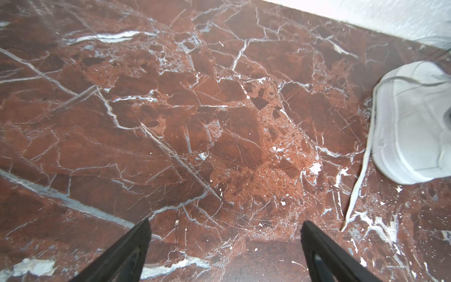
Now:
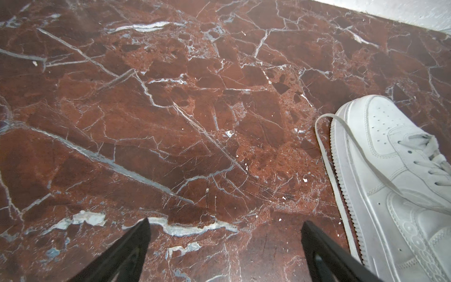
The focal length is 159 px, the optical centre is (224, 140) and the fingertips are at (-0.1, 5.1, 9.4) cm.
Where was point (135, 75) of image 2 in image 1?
[97, 92]
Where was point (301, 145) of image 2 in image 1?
[280, 165]
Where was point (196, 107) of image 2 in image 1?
[166, 128]
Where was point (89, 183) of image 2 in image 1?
[36, 225]
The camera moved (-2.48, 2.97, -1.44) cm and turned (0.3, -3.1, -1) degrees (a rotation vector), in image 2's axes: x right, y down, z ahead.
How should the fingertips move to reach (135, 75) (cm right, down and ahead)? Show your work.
Match in image 1: (97, 92)
Lens distortion: small
Without the rotation = (97, 92) rotated by (-0.3, 3.1, 1) degrees = (111, 93)
Disparity in x = 111 − 135 = -24 px
Pixels from centre = 111 − 224 = -113 px
Depth = (focal length × move right − pixels from centre × move ahead) ÷ disparity = (159 × (-2.48) − (-113) × (-1.44)) ÷ (-24) = (-394.32 − 162.72) ÷ (-24) = -557.04 ÷ (-24) = 23.2 cm
Right of the camera ≈ -13.1 cm
Down from the camera ≈ -8.9 cm
Offset = (right, down, depth) − fingertips = (-13.1, -8.9, 23.2) − (-0.1, 5.1, 9.4) = (-13.0, -14.0, 13.8) cm
Is that point where the fingertips would close? no
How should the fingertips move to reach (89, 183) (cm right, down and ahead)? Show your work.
Match in image 1: (36, 225)
Lens distortion: small
Without the rotation = (36, 225) rotated by (-0.3, 3.1, 1) degrees = (54, 218)
Disparity in x = 54 − 89 = -35 px
Pixels from centre = 54 − 224 = -170 px
Depth = (focal length × move right − pixels from centre × move ahead) ÷ disparity = (159 × (-2.48) − (-170) × (-1.44)) ÷ (-35) = (-394.32 − 244.8) ÷ (-35) = -639.12 ÷ (-35) = 18.3 cm
Right of the camera ≈ -15.6 cm
Down from the camera ≈ 4.7 cm
Offset = (right, down, depth) − fingertips = (-15.6, 4.7, 18.3) − (-0.1, 5.1, 9.4) = (-15.5, -0.4, 8.9) cm
Is that point where the fingertips would close? no
